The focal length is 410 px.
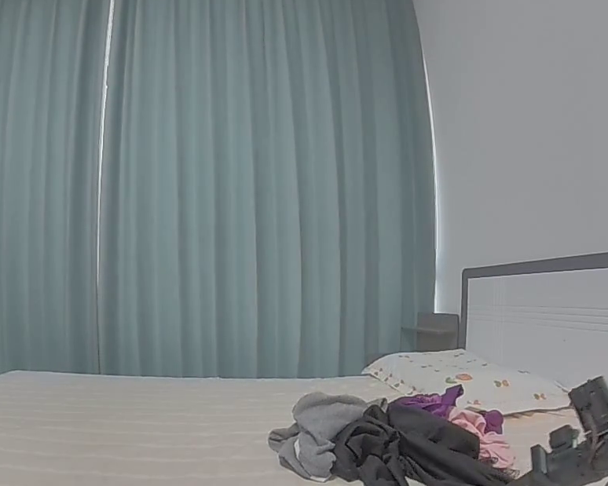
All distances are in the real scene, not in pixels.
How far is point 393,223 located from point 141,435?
1.650m

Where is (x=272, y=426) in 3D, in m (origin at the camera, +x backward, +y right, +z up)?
(-0.921, -0.064, -0.442)

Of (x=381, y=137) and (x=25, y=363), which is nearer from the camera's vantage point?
(x=25, y=363)

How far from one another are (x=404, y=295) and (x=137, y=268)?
134.8 cm

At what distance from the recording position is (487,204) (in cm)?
169.1

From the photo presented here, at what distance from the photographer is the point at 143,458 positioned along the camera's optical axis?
2.142 feet

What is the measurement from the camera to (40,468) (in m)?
0.538

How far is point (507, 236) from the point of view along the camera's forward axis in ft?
5.072

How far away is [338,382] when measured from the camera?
153.3cm

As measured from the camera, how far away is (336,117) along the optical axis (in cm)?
212.9

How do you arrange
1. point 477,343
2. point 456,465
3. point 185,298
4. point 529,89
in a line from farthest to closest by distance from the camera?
1. point 185,298
2. point 477,343
3. point 529,89
4. point 456,465

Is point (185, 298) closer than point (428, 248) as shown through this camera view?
Yes

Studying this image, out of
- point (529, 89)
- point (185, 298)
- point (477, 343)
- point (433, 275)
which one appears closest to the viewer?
point (529, 89)

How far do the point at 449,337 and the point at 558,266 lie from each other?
0.690 meters

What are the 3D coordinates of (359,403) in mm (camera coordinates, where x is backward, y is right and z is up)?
(-802, 123, -322)

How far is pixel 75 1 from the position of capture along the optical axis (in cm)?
196.8

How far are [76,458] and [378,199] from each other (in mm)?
1818

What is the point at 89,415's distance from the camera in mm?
885

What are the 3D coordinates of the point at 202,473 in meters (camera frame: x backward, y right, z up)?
(-0.618, -0.166, -0.400)

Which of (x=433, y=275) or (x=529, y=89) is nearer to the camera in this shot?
(x=529, y=89)

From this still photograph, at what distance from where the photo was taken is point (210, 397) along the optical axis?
120.0 centimetres

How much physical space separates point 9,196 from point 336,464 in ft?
6.671

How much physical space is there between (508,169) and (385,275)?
79.7 cm
